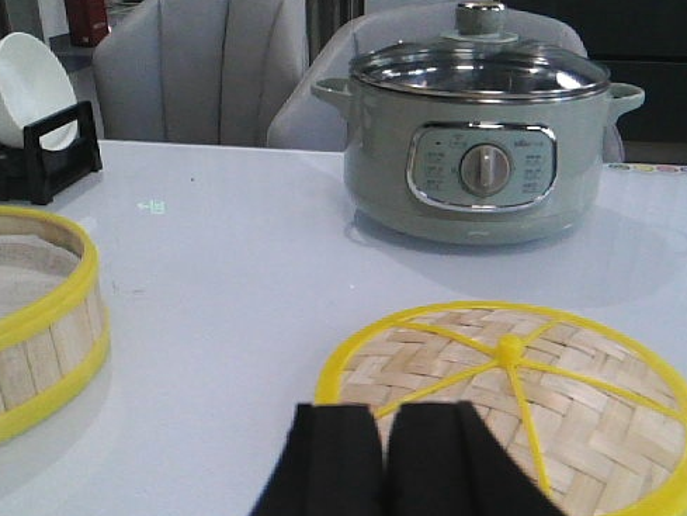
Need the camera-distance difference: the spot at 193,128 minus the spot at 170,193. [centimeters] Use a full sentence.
The spot at 193,128 is farther from the camera than the spot at 170,193 by 82.6 centimetres.
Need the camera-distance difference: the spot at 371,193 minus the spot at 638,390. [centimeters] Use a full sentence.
The spot at 371,193 is farther from the camera than the spot at 638,390 by 23.3 centimetres.
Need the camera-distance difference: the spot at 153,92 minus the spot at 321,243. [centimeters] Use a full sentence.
The spot at 153,92 is farther from the camera than the spot at 321,243 by 91.9 centimetres.
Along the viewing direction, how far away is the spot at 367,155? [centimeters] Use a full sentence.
From the lens, the spot at 367,155 is about 60.8 centimetres away.
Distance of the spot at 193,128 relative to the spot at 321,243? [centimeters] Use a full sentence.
The spot at 321,243 and the spot at 193,128 sit about 103.5 centimetres from each other.
